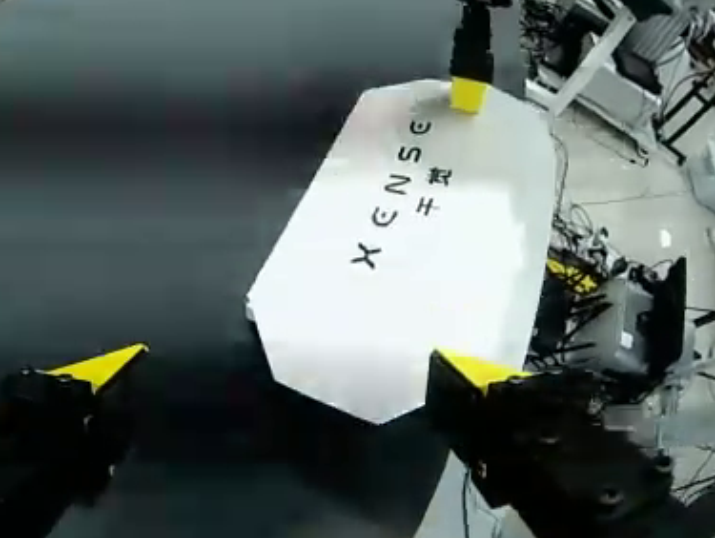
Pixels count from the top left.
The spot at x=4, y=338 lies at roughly 0.211 meters from the camera.
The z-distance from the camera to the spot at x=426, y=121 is 0.293 meters.
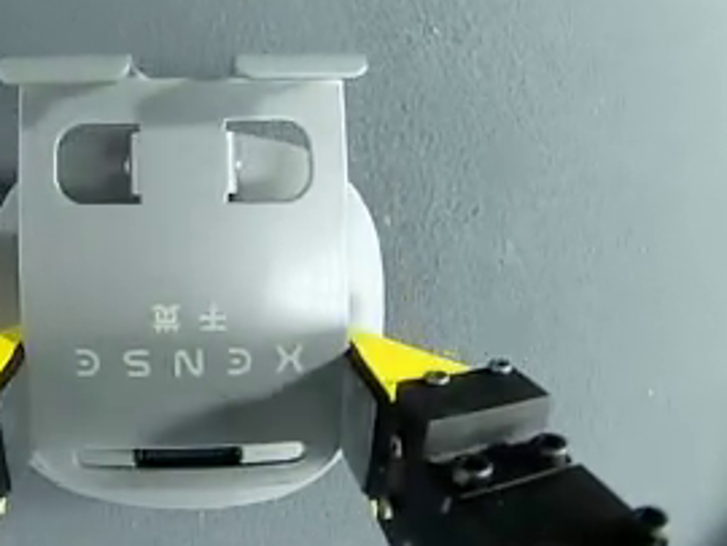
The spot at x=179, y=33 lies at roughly 0.129 meters from the camera.
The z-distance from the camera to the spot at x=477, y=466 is 0.079 meters.
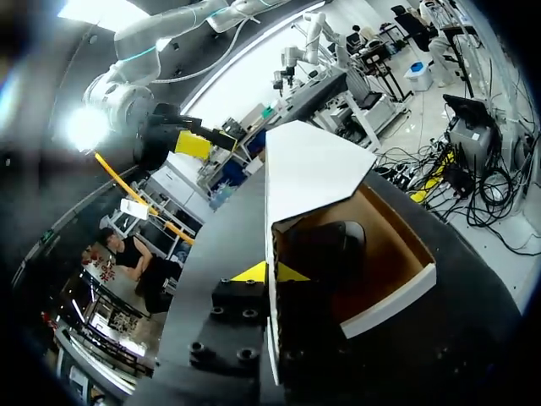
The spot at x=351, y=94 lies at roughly 1.510 meters from the camera.
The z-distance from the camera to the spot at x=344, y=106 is 1.813 meters.
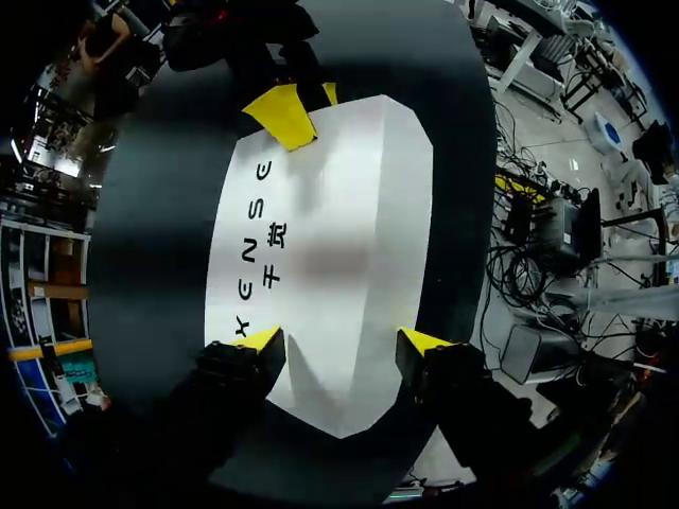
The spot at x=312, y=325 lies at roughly 0.105 meters from the camera.
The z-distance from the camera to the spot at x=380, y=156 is 0.097 meters.
